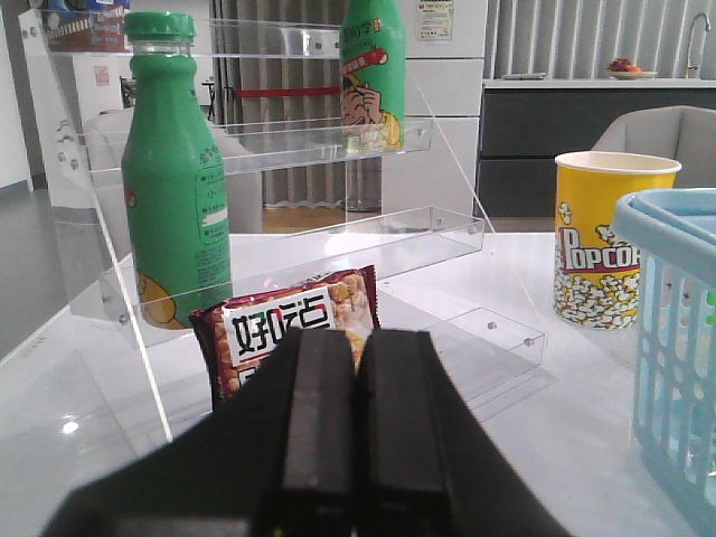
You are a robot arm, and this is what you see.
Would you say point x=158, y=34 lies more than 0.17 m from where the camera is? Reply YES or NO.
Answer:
YES
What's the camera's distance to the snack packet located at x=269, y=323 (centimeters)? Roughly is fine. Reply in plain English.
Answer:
The camera is separated from the snack packet located at x=269, y=323 by 36 cm.
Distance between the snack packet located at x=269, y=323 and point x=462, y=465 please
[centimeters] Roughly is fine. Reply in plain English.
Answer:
The actual distance between the snack packet located at x=269, y=323 and point x=462, y=465 is close to 30 cm.
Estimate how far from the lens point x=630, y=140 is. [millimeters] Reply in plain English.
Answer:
In this image, the depth of point x=630, y=140 is roughly 1632 mm.
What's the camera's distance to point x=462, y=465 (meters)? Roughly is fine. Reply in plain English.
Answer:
The depth of point x=462, y=465 is 0.07 m.
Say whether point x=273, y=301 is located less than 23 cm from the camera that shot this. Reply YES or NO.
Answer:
NO
